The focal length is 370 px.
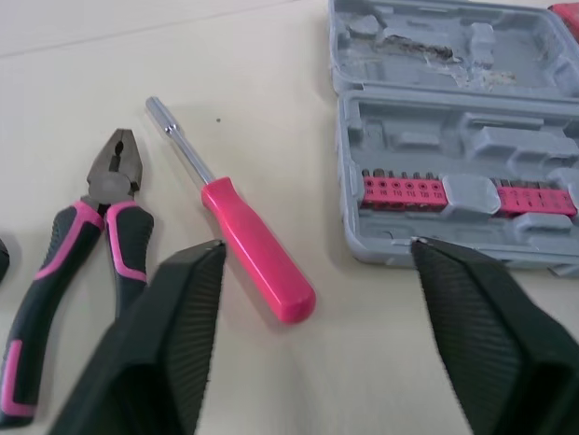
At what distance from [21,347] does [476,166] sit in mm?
262

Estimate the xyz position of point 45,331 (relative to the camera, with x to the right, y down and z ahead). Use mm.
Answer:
(-109, 51, 161)

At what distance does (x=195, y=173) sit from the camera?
231 millimetres

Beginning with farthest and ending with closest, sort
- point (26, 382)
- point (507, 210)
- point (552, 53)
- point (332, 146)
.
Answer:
1. point (552, 53)
2. point (332, 146)
3. point (507, 210)
4. point (26, 382)

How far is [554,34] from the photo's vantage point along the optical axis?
12.31 inches

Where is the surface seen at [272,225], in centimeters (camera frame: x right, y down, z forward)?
(-1.1, 0.5, 21.2)

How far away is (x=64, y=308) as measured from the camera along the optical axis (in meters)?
0.179

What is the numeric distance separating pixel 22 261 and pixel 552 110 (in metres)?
0.345

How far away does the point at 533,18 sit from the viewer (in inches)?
12.59

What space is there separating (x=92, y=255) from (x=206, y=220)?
62mm

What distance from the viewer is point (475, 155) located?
0.782 feet

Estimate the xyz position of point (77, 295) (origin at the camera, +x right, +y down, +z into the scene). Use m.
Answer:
(-0.107, 0.039, 0.182)

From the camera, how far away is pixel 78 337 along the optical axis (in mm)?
171

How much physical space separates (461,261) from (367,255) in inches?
4.58

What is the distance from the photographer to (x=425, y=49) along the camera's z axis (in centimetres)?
30.2

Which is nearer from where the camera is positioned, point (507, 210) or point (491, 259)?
point (491, 259)

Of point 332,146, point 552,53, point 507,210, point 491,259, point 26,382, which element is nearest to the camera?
point 491,259

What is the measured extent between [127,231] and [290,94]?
0.517 ft

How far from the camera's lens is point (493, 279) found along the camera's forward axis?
0.070 m

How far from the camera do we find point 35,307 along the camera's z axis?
0.161 meters

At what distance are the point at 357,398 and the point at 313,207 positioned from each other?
105mm

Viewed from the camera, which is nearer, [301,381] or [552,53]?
[301,381]
